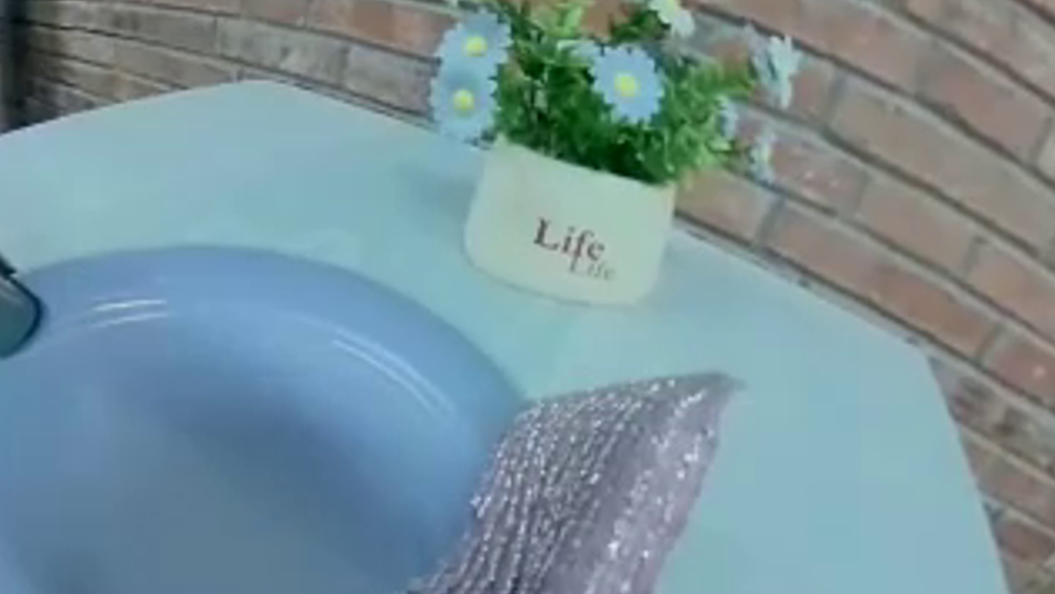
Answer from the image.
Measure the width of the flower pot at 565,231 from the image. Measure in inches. I'd put it at 2.8 in.
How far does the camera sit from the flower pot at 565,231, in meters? Somewhere near 0.263 m.
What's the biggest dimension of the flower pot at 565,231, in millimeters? Somewhere around 113 mm.
